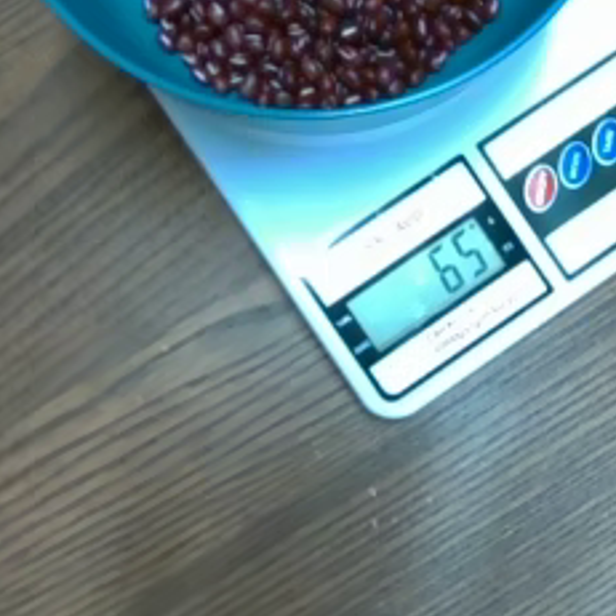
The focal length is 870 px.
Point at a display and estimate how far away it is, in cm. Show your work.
Position in the image: (457, 265)
Opposite edges: (360, 327), (492, 241)
Size in the image = √((492 - 360)² + (327 - 241)²) = 158 px
Actual size ≈ 5.3 cm
Depth = focal length · actual size / size in the image = 870 · 5.3 / 158 = 29.2 cm
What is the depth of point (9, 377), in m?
0.301
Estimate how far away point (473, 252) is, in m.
0.291
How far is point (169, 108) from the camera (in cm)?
29.2
